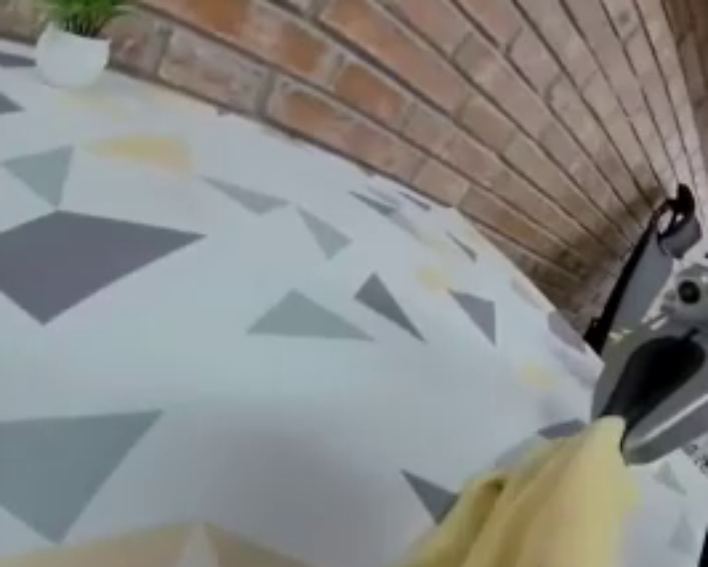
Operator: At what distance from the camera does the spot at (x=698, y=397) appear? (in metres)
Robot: 0.153 metres from the camera.
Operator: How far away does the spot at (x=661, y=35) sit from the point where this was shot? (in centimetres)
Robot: 56.8 centimetres.
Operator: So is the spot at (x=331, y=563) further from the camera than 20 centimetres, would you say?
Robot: no
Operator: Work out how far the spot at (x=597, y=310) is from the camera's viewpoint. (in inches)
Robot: The camera is 48.7 inches from the spot at (x=597, y=310).
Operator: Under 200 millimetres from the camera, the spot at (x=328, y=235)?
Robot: no
